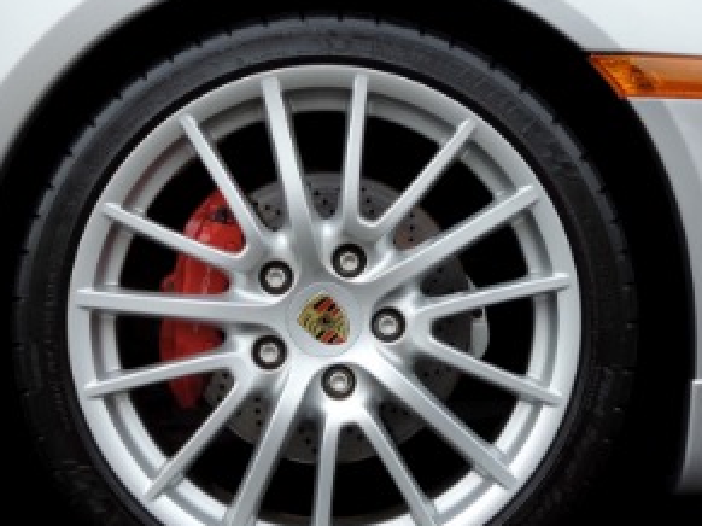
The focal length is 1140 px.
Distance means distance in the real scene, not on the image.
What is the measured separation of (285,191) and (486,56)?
314 millimetres

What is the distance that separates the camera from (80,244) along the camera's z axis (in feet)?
4.55

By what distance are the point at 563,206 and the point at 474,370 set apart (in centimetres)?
23

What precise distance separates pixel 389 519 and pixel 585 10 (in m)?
0.67

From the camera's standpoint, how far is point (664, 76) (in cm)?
139

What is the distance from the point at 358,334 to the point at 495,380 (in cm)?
17

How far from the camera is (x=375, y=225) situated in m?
1.38

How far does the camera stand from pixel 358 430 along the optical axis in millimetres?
1418

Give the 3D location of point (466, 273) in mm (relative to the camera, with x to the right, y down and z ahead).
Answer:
(159, 14, 1581)

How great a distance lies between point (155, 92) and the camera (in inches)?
55.0

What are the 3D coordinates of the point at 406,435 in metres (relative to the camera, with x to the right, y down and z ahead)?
(0.07, 0.22, 1.49)

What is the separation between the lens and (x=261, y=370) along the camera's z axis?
4.54 feet

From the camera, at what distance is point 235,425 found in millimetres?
1454

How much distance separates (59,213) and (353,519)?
0.52 meters

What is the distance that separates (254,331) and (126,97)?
0.33 meters

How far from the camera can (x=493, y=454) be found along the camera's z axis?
4.53 feet

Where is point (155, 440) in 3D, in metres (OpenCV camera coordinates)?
(-0.26, 0.24, 1.54)

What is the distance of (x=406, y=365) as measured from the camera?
1.39m
